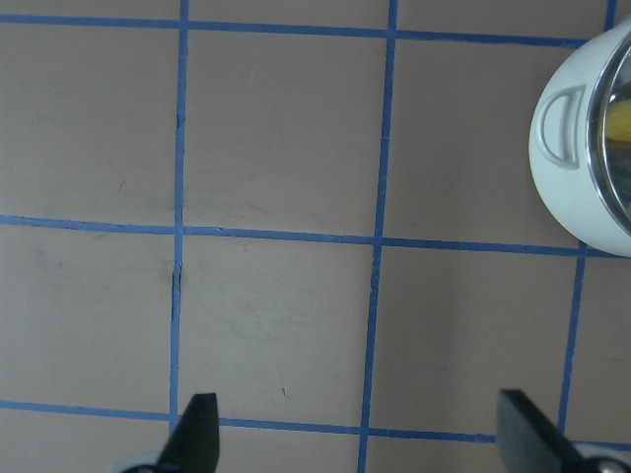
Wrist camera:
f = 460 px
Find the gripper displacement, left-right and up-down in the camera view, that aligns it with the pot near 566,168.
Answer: Right by 21.7 cm, up by 9.3 cm
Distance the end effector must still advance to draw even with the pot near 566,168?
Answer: ~27.1 cm
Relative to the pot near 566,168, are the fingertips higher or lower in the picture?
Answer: Lower
